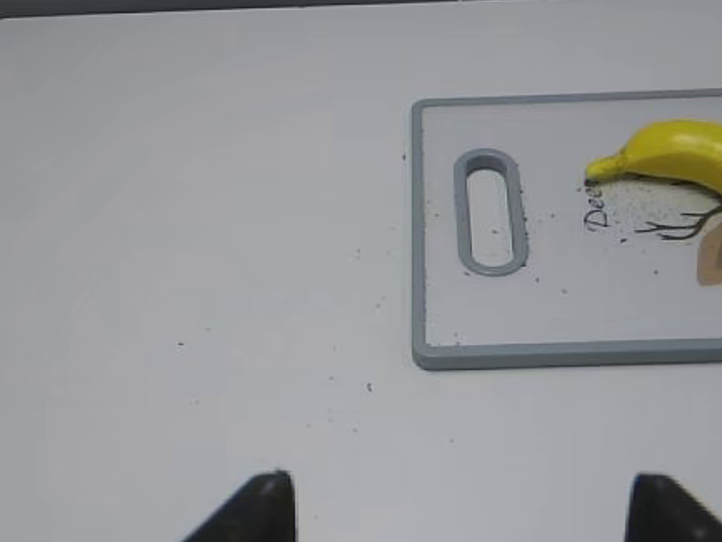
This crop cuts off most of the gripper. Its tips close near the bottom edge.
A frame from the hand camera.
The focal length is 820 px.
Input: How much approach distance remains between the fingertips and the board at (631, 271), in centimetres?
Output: 34 centimetres
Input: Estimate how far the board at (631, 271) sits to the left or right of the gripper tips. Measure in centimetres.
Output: Right by 10 centimetres
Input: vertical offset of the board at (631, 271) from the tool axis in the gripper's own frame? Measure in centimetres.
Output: Down by 6 centimetres
